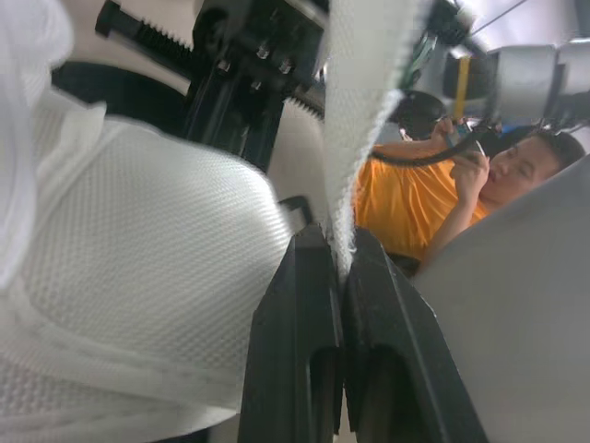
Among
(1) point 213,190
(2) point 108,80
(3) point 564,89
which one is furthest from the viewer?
(3) point 564,89

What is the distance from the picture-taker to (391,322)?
0.060m

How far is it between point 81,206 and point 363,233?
0.202 feet

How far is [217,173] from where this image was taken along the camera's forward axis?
4.30 inches

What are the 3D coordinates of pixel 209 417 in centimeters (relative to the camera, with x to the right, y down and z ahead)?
(-1.8, 3.9, 7.1)

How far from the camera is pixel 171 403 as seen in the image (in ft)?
0.225

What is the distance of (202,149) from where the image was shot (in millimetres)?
116

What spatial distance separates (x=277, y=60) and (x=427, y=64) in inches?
8.11

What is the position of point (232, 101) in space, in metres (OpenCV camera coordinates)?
(-0.026, -0.046, 0.143)

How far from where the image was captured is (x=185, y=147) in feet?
0.369

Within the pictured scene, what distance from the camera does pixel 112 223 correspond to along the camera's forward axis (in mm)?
79

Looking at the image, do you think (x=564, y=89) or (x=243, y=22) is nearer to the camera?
(x=243, y=22)

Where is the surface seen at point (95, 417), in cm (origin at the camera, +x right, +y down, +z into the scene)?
(-3.5, 3.4, 6.2)

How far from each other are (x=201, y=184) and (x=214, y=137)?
0.042 metres

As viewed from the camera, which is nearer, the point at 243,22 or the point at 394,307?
the point at 394,307

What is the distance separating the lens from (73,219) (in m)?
0.075

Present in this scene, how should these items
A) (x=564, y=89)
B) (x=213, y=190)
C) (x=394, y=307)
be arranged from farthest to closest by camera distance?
(x=564, y=89) → (x=213, y=190) → (x=394, y=307)

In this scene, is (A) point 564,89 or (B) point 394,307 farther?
(A) point 564,89

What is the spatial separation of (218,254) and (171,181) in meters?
0.024

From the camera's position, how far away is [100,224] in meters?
0.078

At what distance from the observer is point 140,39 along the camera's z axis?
146mm

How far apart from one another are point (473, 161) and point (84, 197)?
2.994 ft

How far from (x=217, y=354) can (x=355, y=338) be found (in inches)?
1.21
